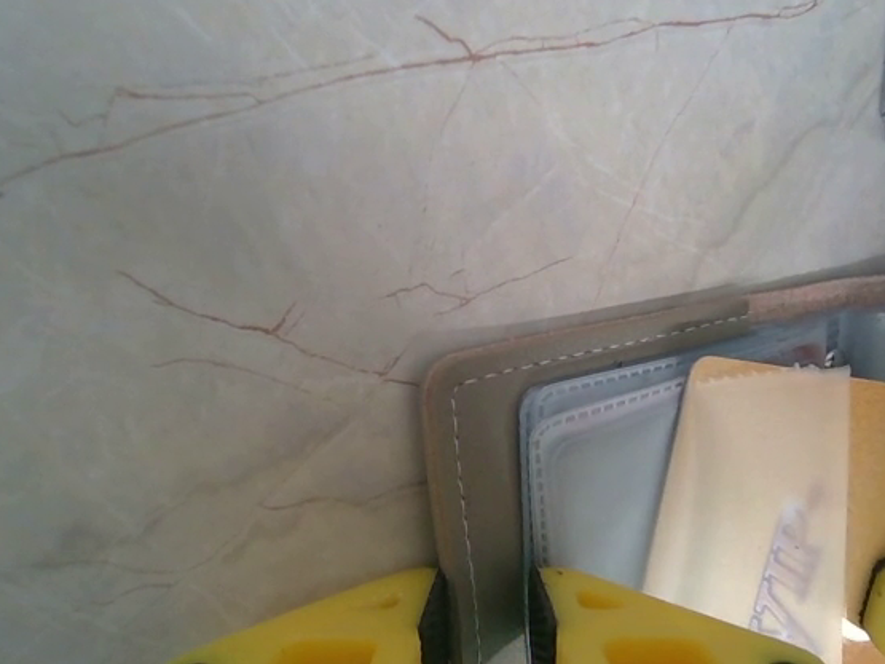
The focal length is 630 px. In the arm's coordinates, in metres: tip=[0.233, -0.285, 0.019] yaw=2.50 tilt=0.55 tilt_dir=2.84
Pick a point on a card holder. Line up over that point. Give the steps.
Card holder: pixel (472, 442)
Spot straight below the gripper: (488, 599)
Offset right in the image ≈ -0.003 m
Offset up in the image ≈ 0.025 m
Image right, in the arm's axes = (cos(yaw), sin(yaw)) = (cos(2.50), sin(2.50)) = (-0.801, 0.598)
Image up, in the arm's axes = (-sin(yaw), cos(yaw)) = (-0.598, -0.801)
Move = offset right × image right + offset up × image up = -0.003 × (-0.801, 0.598) + 0.025 × (-0.598, -0.801) = (-0.013, -0.022) m
New position = tip + move = (0.233, -0.285) + (-0.013, -0.022) = (0.220, -0.307) m
Length of the move = √((-0.013)² + (-0.022)²) = 0.026 m
Lined up before moving (within 0.02 m)? 0.026 ≥ 0.02, so no
